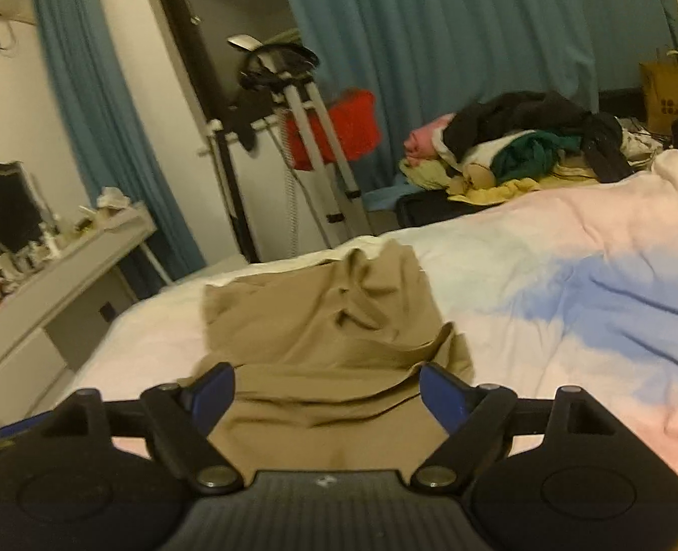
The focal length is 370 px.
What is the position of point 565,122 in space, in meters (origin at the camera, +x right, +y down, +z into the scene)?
(0.682, -0.458, 0.898)

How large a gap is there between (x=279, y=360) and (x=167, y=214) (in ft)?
5.215

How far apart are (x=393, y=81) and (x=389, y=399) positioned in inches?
52.58

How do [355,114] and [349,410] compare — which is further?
[355,114]

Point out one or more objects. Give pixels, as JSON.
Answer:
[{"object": "brown paper bag", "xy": [671, 93]}]

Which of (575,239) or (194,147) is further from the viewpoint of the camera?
(194,147)

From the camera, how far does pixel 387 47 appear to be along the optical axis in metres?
1.233

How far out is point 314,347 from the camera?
14.10 inches

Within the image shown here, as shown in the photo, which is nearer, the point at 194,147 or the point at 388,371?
the point at 388,371

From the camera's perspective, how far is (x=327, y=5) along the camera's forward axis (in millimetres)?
1157

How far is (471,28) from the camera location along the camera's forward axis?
112.0 cm

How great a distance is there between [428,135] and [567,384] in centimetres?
108.8

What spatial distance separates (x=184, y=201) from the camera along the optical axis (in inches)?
68.68

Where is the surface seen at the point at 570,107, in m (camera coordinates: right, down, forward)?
(0.699, -0.507, 0.879)

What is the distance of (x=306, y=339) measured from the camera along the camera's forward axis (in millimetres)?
362

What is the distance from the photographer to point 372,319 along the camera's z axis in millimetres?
374

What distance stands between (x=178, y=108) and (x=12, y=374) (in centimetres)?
135.1

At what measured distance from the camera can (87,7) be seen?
3.853 ft
